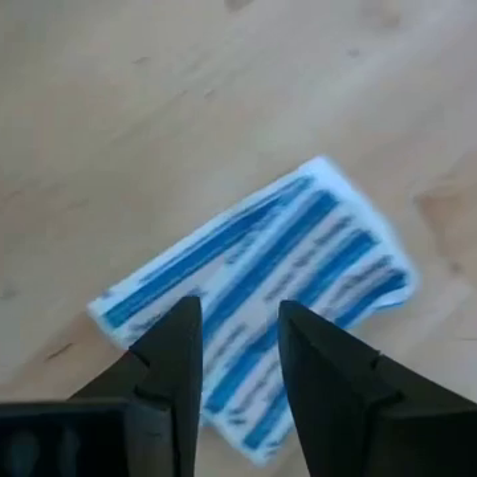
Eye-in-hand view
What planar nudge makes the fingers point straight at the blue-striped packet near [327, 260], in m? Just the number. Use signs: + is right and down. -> (+0.029, -0.002)
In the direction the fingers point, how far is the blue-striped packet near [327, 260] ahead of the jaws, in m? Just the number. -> 0.034
